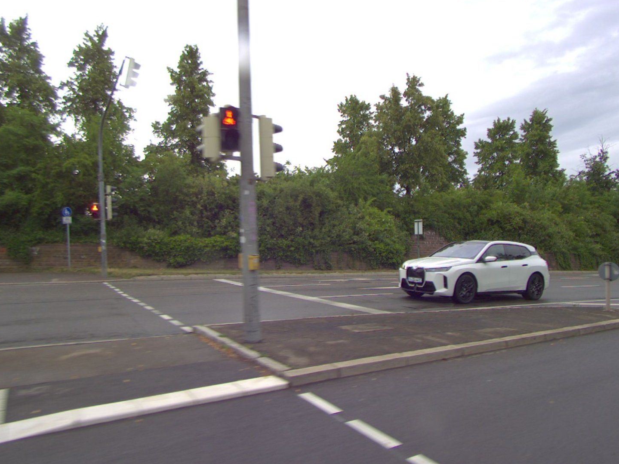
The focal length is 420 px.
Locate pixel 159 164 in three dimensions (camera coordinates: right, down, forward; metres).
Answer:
(-7.65, -3.30, 21.10)

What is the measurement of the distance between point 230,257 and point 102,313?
13.2 metres

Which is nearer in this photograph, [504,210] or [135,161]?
[135,161]

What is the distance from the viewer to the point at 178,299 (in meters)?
9.87

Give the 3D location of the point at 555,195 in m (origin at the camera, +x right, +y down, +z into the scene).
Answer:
(19.64, -2.80, 35.86)

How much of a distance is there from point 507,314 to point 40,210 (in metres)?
20.2

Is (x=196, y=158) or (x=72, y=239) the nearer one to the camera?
(x=72, y=239)

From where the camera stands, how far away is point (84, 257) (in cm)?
1953

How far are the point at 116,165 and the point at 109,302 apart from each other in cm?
1376

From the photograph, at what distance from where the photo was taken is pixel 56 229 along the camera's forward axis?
64.4ft

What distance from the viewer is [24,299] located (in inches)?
362

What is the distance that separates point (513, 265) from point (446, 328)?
7023 mm

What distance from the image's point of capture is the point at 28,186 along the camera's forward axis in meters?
20.6

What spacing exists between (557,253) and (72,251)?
31.2 metres

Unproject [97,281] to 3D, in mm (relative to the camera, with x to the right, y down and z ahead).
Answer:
(-6885, 1542, 13199)

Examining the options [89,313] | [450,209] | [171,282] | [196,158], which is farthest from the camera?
[196,158]

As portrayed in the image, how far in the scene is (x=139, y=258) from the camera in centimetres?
1997

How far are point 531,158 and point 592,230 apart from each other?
24.6 meters

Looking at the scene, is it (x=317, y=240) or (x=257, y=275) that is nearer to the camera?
(x=257, y=275)

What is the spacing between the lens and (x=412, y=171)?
109ft

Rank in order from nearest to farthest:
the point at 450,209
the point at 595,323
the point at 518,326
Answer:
the point at 518,326 < the point at 595,323 < the point at 450,209

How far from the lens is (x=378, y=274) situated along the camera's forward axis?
19723mm

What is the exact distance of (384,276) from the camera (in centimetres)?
1920
